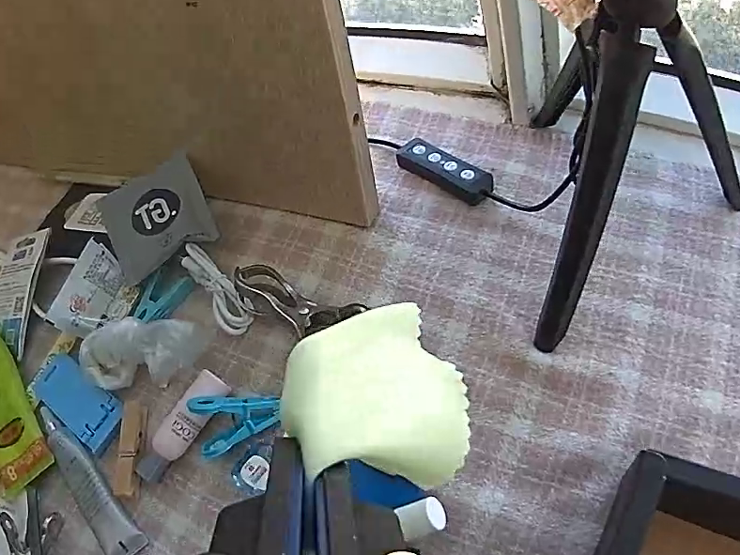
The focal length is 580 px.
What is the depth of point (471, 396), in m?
0.29
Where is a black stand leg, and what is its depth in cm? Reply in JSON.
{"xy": [626, 61], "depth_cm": 19.2}
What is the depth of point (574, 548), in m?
0.23
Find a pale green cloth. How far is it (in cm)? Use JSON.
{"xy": [365, 392], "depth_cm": 13.1}
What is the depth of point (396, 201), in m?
0.36
